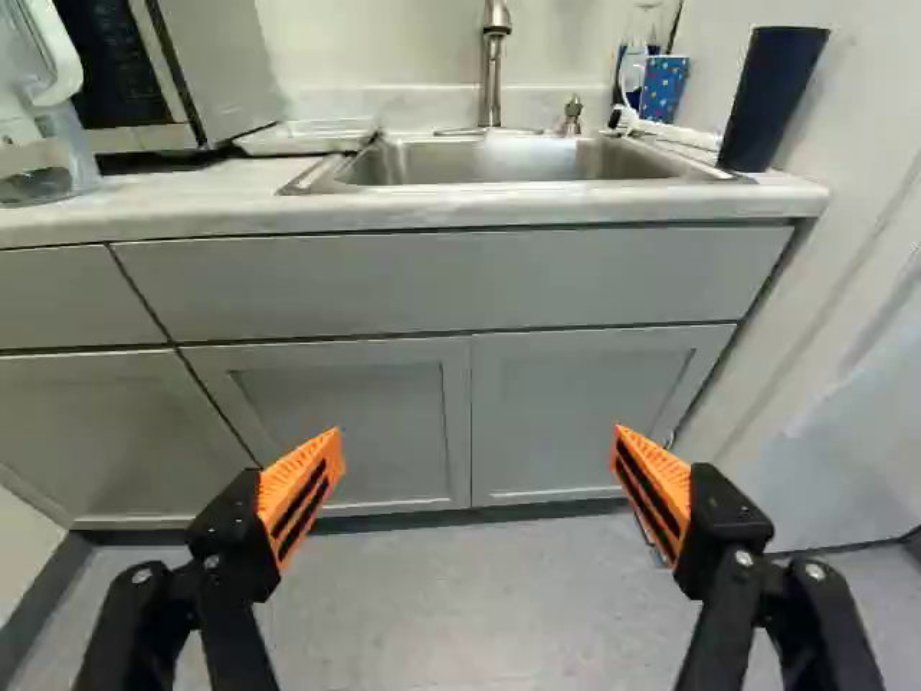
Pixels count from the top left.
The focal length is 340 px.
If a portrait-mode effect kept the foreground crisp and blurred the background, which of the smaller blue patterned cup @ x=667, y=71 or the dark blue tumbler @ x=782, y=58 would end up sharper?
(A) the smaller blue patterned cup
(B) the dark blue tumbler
(B)

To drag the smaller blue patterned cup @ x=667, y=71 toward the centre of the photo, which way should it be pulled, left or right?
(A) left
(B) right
(A)

